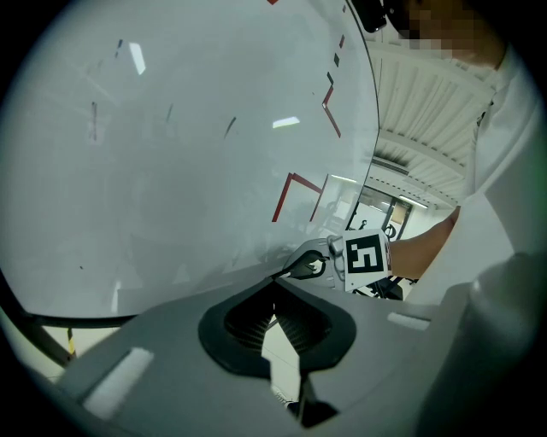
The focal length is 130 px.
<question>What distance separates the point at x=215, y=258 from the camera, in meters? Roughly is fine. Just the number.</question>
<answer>0.15</answer>
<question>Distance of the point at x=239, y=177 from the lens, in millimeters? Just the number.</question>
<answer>132</answer>
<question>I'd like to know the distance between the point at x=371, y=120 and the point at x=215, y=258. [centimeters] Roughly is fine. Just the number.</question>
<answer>79</answer>
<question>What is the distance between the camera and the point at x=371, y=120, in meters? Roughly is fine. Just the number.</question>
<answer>0.44</answer>
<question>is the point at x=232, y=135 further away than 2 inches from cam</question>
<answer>yes</answer>
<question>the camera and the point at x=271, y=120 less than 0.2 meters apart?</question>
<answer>yes</answer>
